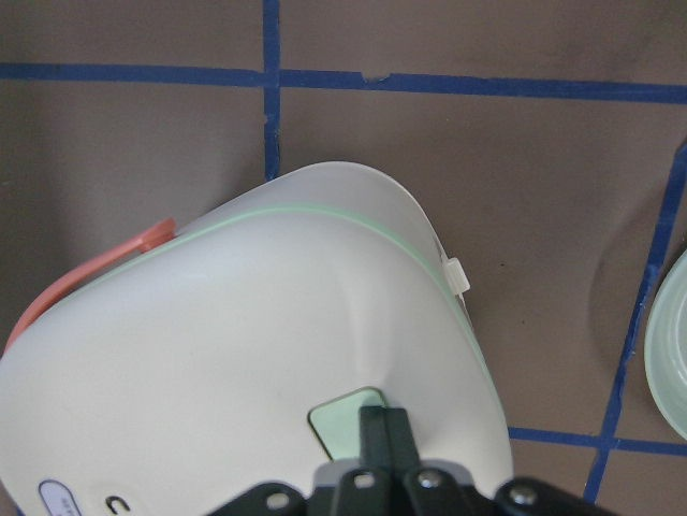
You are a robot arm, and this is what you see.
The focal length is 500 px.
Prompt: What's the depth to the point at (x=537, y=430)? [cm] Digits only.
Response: 36.2

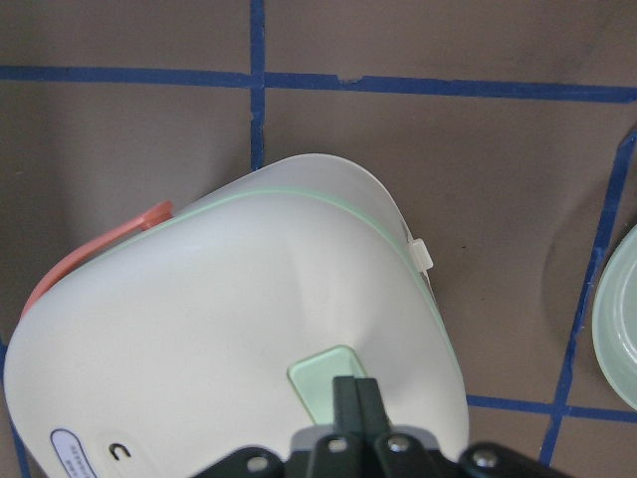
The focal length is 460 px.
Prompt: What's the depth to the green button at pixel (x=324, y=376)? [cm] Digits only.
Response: 16.3

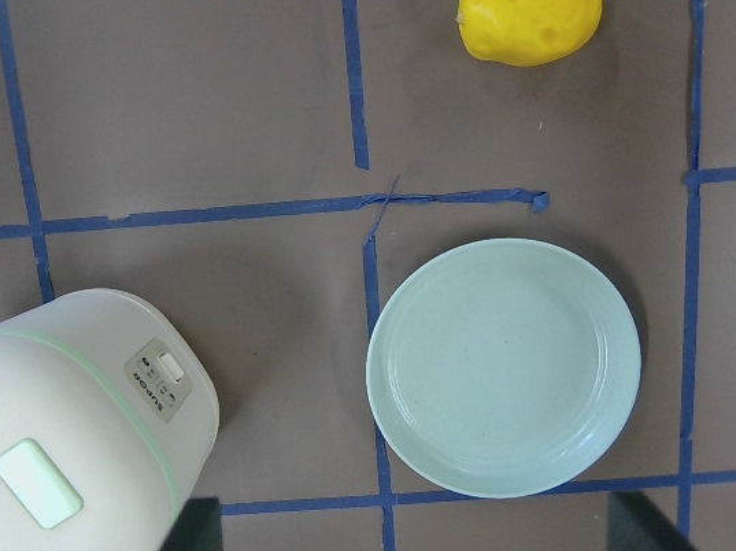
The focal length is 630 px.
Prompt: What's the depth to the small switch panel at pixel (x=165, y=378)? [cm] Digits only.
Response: 39.9

